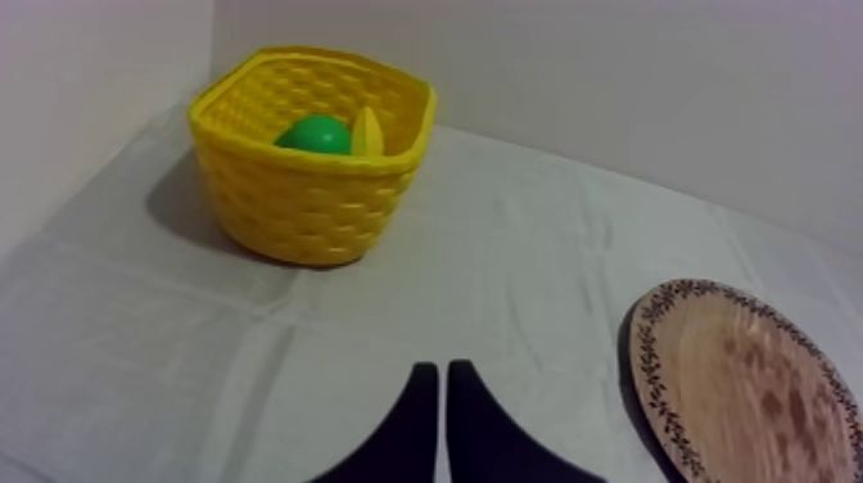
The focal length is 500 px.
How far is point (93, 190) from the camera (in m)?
0.41
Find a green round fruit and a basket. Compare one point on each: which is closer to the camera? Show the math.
Green round fruit: at (316, 134), depth ≈ 42.6 cm
Basket: at (311, 167), depth ≈ 31.1 cm
Compare the depths: 31.1 < 42.6
Closer: basket
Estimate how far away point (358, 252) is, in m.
0.40
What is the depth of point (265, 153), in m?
0.30
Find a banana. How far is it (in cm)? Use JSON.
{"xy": [367, 132], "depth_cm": 47.2}
